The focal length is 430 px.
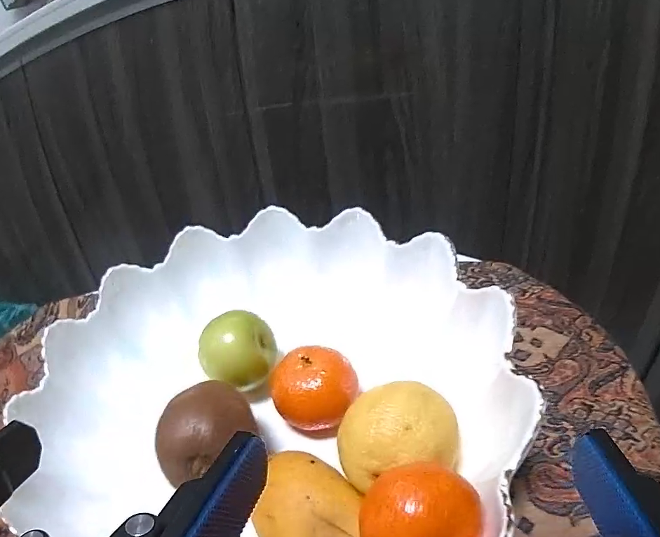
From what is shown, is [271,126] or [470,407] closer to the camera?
[470,407]

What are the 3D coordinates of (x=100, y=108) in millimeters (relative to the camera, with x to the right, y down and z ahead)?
(-384, -263, 603)

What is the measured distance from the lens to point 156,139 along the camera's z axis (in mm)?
636

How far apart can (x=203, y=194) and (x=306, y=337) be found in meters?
0.48

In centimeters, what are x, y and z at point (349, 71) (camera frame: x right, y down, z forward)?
(1.7, -27.9, 57.0)

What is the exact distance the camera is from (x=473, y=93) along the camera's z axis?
571 mm

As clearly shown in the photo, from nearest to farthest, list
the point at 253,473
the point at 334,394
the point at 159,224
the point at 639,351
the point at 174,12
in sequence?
the point at 253,473 < the point at 334,394 < the point at 639,351 < the point at 174,12 < the point at 159,224

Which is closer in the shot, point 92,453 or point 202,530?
point 202,530

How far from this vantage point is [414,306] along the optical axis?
0.25 meters

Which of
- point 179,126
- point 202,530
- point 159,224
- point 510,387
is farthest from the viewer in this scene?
point 159,224

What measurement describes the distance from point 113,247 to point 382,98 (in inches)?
21.62

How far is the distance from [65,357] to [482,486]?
9.96 inches

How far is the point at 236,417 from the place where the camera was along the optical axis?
18.9cm

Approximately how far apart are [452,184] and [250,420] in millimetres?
557

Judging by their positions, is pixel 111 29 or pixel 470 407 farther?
pixel 111 29

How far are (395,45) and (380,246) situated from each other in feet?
1.32

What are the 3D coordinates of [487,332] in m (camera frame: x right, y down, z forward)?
(0.076, 0.031, 0.200)

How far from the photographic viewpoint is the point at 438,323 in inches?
9.15

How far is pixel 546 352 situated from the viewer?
249mm

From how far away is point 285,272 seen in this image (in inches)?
11.87

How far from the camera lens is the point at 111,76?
1.881 ft

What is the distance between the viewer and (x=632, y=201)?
1.163 feet

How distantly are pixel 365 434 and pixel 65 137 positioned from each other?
73.5cm
